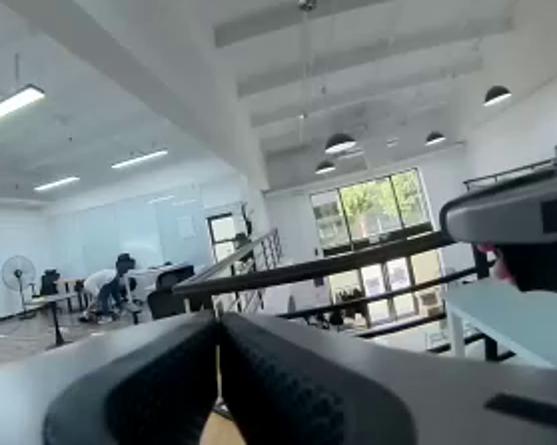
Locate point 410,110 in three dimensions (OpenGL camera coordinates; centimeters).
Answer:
(325.0, 254.8, -684.3)

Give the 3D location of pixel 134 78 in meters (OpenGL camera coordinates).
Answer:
(-0.786, 0.790, -1.411)

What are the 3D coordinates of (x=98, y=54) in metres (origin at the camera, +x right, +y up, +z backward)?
(-0.830, 0.775, -1.099)

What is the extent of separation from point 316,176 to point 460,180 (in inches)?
141.70

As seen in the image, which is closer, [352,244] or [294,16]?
[294,16]

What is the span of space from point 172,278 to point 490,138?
7.592 metres

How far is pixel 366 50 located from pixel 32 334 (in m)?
7.879

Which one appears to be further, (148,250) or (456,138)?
(456,138)

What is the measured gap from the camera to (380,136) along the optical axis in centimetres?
705.9

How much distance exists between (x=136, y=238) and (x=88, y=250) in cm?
128.1

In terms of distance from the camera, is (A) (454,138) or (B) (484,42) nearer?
(B) (484,42)

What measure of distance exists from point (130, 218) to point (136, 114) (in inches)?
96.17

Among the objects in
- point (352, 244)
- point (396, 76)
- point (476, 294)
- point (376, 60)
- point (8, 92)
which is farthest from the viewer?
point (352, 244)

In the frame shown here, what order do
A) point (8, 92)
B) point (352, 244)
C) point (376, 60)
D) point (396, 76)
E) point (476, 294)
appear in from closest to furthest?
point (476, 294)
point (8, 92)
point (376, 60)
point (396, 76)
point (352, 244)

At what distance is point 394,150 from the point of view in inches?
277.91

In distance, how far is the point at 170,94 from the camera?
5.706 ft

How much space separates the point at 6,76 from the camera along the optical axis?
2.595 metres

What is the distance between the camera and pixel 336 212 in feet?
22.426

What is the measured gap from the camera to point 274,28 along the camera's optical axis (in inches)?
137.57

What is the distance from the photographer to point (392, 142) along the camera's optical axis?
7062 millimetres

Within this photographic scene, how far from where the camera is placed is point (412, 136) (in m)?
7.092

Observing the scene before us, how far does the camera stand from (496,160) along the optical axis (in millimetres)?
6479

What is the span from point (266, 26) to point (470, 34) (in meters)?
4.093
